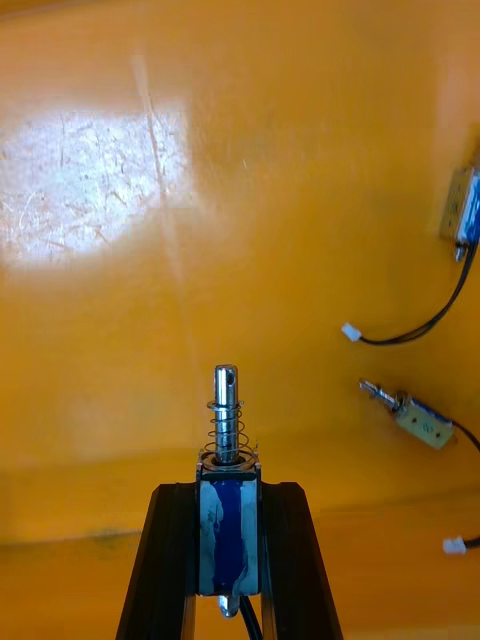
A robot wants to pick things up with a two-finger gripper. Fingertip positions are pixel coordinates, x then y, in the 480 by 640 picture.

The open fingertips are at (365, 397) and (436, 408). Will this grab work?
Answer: No

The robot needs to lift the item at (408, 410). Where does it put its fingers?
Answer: [[377, 429], [425, 375]]

